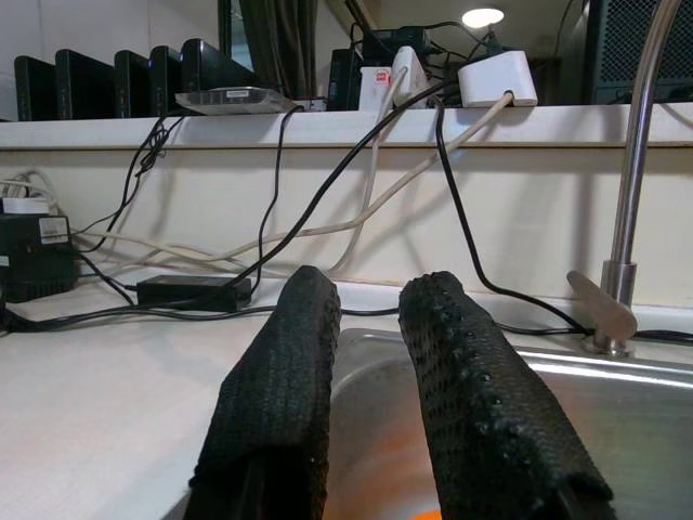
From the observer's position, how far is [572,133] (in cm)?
41.0

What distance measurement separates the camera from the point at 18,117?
67.5 cm

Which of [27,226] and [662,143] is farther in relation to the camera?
[27,226]

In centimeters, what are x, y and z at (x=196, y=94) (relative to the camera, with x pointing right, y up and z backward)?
(-16.6, 17.7, -47.8)

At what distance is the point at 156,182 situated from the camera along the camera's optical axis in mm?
583

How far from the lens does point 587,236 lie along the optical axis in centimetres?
44.3

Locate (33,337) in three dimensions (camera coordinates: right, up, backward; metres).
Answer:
(-0.306, -0.082, -0.418)

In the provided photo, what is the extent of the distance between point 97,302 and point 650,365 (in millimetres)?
596

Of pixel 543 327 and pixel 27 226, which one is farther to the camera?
pixel 27 226

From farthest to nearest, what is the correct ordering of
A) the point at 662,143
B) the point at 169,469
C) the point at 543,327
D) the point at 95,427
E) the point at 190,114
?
the point at 190,114
the point at 543,327
the point at 662,143
the point at 95,427
the point at 169,469

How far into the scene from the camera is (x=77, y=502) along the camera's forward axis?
0.204m

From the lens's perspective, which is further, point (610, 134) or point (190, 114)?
point (190, 114)

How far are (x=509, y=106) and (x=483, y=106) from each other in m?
0.027

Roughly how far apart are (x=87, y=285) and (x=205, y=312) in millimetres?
219

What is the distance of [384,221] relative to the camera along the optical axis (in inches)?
19.78

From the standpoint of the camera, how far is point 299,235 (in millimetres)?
483

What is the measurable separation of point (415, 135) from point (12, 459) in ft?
1.343

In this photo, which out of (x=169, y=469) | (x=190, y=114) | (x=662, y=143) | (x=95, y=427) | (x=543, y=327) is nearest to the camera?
(x=169, y=469)

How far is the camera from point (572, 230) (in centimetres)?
44.7

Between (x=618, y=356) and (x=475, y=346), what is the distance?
1.308ft

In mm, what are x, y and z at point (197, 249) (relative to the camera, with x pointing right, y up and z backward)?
(-195, 5, -565)

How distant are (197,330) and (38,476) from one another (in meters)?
0.229

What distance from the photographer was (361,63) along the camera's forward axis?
0.528 meters
